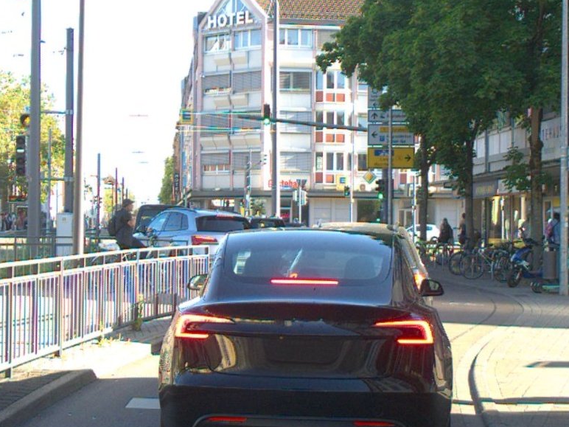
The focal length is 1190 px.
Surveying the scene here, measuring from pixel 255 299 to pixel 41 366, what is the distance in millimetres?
4496

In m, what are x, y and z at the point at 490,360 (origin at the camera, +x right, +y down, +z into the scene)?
(2.24, 1.53, 13.09)

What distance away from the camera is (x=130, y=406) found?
9521 mm

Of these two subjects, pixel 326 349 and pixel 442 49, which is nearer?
pixel 326 349

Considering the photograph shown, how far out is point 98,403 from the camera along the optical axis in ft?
31.9

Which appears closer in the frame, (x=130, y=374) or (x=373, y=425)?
(x=373, y=425)

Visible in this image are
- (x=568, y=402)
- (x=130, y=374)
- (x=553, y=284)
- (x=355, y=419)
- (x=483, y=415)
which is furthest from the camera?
(x=553, y=284)

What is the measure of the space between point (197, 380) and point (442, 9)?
2343cm

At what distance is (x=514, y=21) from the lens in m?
29.8

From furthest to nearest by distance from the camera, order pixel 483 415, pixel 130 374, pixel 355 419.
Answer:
pixel 130 374 → pixel 483 415 → pixel 355 419

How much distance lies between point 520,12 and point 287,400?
80.3 ft

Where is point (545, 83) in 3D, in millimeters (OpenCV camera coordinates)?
(6014, -2855, 27775)

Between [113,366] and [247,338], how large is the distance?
4.92m

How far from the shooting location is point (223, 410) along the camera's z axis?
6870mm

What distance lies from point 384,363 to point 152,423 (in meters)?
2.62

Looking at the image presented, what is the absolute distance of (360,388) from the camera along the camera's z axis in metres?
6.82

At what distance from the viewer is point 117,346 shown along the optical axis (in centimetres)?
1267

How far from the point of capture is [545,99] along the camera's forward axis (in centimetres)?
2779

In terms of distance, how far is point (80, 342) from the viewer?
39.7ft

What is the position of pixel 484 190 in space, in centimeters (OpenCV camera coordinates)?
(764, -84, 4604)

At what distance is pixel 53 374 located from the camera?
1041cm

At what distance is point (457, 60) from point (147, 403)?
19.4 meters
